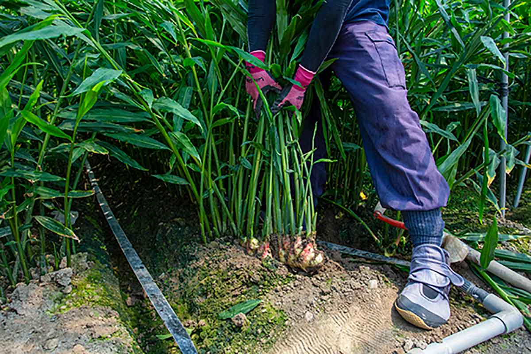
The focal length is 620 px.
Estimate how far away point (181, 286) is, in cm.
183.0
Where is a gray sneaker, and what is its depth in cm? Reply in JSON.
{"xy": [427, 288], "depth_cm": 164.2}
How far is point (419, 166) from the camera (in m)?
1.64
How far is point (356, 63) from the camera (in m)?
1.69
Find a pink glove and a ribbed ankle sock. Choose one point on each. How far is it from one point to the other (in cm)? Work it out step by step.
Pink glove: pixel (260, 81), depth ≈ 174.7 cm
Ribbed ankle sock: pixel (425, 226), depth ≈ 168.3 cm
Gap across the image ≈ 60.4 cm
Depth gap = 174.7 - 168.3 = 6.4 cm
Straight-line distance = √(gap across the image² + depth gap²) = √(60.4² + 6.4²) = 60.7 cm
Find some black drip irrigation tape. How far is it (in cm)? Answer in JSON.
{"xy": [363, 253], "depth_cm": 190.3}
